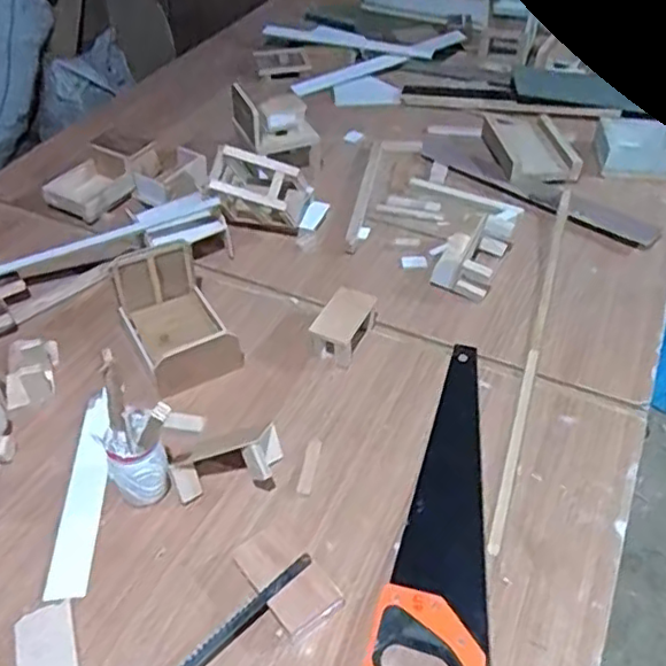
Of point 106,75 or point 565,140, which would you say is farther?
point 106,75

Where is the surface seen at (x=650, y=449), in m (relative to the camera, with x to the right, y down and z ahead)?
(0.799, 0.293, 1.730)

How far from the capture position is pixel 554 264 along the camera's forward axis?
3.643 ft

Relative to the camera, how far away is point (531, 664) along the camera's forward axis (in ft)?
2.212

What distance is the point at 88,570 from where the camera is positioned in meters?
0.750

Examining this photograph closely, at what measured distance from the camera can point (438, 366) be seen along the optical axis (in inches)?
37.70

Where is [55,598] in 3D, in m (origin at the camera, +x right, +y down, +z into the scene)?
(-0.290, 0.278, 0.718)

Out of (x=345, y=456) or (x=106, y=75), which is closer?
(x=345, y=456)

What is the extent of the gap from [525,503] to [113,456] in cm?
47.0

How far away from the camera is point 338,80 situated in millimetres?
1598

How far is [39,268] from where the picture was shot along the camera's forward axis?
40.81 inches

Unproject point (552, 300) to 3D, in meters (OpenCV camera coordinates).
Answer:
(0.336, -0.050, 1.050)

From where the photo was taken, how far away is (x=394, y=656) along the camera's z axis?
67.4 cm

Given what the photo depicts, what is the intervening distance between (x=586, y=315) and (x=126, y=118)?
3.283 ft

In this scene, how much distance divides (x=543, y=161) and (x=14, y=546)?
1.073 meters

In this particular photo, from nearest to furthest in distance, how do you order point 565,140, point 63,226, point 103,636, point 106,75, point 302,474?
point 103,636, point 302,474, point 63,226, point 565,140, point 106,75

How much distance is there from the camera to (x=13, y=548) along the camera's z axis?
757 millimetres

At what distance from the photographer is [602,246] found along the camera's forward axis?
44.92 inches

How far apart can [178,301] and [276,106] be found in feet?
1.450

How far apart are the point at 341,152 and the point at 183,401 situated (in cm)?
65.5

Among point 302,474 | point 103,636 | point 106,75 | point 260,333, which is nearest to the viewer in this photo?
point 103,636

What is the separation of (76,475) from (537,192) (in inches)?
35.18

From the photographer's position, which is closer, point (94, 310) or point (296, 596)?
point (296, 596)
